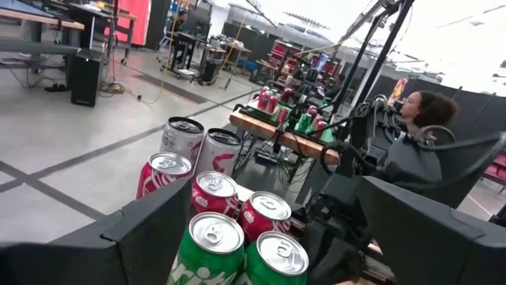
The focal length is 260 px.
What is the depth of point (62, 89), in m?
3.140
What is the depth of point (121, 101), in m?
3.516
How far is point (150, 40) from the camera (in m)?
5.524
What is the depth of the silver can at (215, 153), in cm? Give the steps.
Actual size ~ 5.2 cm
Edge pixels: (201, 150), (235, 159)
Size in the image = sqrt((235 - 201)**2 + (159 - 150)**2) = 35 px
Distance = focal length * actual size / size in the image = 260 * 5.2 / 35 = 38.6 cm
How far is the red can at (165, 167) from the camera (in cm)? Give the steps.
Actual size ~ 6.5 cm
Edge pixels: (139, 179), (186, 158)
Size in the image = sqrt((186 - 139)**2 + (179 - 158)**2) = 51 px
Distance = focal length * actual size / size in the image = 260 * 6.5 / 51 = 33.1 cm
